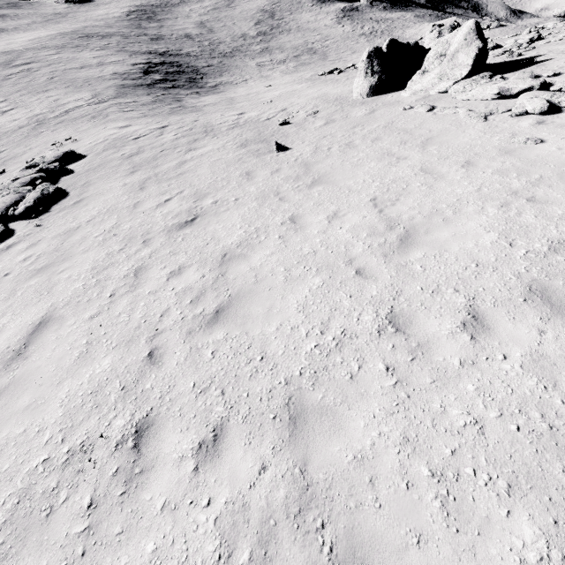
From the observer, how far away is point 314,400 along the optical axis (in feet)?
13.0

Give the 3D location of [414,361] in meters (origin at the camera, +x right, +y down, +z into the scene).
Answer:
(1.91, 1.14, 4.09)

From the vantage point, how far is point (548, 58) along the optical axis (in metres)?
13.8

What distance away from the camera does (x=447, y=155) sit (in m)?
8.70

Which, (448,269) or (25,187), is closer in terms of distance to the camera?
(448,269)

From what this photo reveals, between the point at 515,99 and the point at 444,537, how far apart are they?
1448cm

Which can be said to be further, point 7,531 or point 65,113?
point 65,113

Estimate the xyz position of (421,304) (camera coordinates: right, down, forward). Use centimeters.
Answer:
(237, 37, 481)

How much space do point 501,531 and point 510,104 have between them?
535 inches

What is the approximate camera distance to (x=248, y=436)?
376cm

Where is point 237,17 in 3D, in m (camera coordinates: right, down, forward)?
(-11.43, -68.02, 72.44)

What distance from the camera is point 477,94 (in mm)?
11719

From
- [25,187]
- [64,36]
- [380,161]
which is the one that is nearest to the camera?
[380,161]

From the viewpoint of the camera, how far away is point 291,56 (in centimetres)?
5100

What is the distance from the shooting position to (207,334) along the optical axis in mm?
5203

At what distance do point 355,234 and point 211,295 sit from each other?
358 centimetres

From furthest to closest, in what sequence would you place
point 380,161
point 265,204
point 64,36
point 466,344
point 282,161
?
point 64,36
point 282,161
point 380,161
point 265,204
point 466,344

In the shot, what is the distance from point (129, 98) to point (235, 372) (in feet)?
101

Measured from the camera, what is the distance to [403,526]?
2.86 metres

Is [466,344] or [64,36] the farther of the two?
[64,36]

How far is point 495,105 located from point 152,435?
15.1 metres

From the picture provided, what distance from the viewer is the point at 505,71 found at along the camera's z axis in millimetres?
13867

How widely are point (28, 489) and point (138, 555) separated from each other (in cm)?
191
